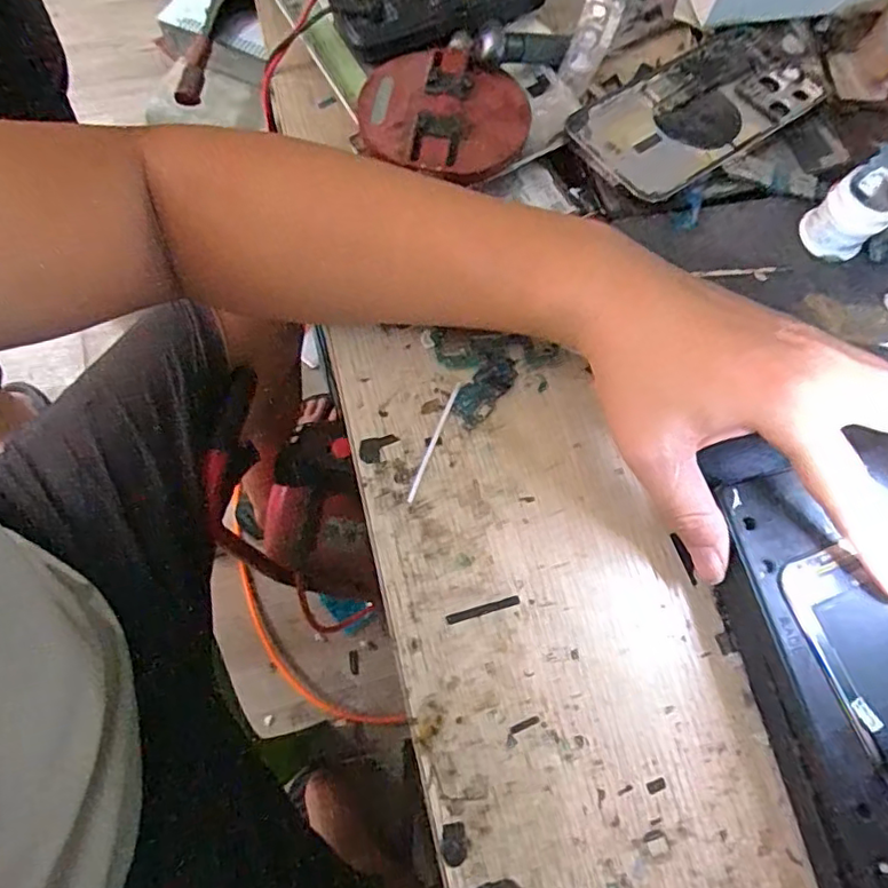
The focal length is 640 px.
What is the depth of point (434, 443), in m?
0.331
